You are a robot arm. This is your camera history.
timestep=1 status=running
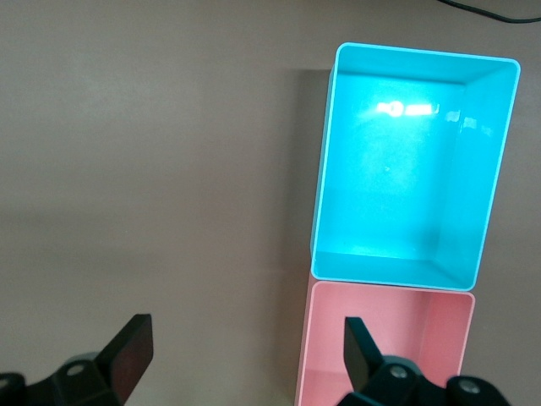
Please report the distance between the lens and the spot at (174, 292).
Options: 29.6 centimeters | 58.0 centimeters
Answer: 58.0 centimeters
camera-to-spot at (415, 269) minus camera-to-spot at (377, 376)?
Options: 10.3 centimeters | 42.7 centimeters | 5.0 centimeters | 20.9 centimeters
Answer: 42.7 centimeters
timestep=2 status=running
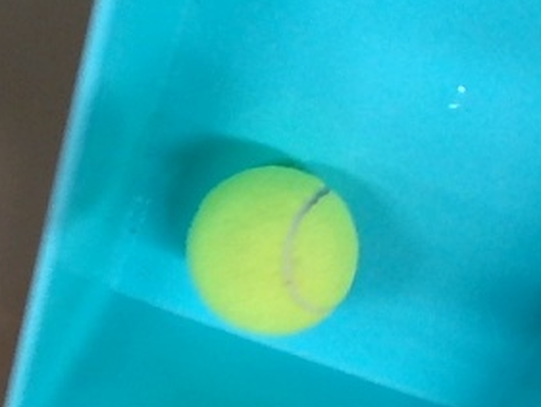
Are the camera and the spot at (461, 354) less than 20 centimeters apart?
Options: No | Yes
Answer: No
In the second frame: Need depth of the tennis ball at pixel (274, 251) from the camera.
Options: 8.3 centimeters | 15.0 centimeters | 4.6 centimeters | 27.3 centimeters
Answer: 27.3 centimeters
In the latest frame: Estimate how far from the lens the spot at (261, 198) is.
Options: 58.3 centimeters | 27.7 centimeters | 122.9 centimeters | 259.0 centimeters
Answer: 27.7 centimeters
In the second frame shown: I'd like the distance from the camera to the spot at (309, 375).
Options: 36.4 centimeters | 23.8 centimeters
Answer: 36.4 centimeters
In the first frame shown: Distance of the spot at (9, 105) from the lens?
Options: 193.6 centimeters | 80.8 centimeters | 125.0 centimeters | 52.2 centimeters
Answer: 52.2 centimeters
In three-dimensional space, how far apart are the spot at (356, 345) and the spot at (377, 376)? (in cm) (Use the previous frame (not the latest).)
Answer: 2.1 centimeters
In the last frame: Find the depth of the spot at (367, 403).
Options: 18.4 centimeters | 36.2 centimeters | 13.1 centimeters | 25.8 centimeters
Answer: 36.2 centimeters
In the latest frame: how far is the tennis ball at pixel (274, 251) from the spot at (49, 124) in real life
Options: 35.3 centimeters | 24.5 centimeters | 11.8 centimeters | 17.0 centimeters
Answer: 11.8 centimeters
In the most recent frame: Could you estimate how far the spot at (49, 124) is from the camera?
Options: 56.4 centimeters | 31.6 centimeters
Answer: 31.6 centimeters
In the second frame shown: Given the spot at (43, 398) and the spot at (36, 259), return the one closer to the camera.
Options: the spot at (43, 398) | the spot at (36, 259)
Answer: the spot at (43, 398)
